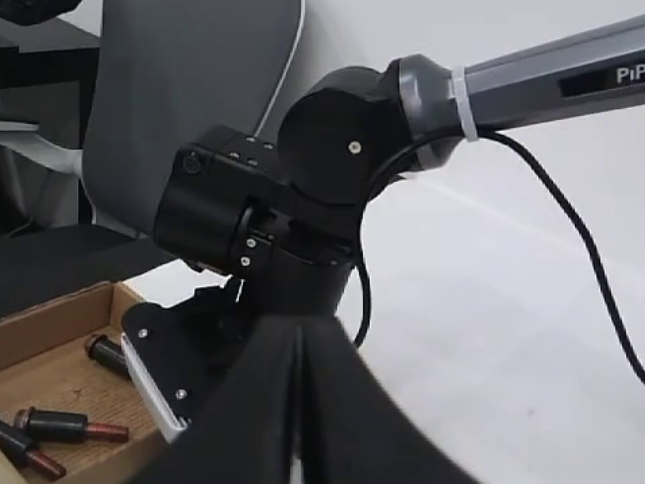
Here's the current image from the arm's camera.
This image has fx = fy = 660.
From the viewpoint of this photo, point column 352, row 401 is 0.09m away.
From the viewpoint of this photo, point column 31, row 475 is 0.42m away.
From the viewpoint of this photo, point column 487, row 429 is 0.53m away.
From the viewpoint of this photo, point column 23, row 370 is 0.51m away.
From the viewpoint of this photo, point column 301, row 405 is 0.11m away.
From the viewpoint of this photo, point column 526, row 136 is 0.82m away.
